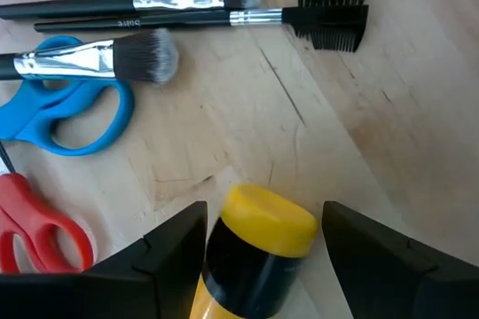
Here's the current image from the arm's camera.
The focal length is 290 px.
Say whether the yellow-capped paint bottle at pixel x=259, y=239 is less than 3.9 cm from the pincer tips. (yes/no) Yes.
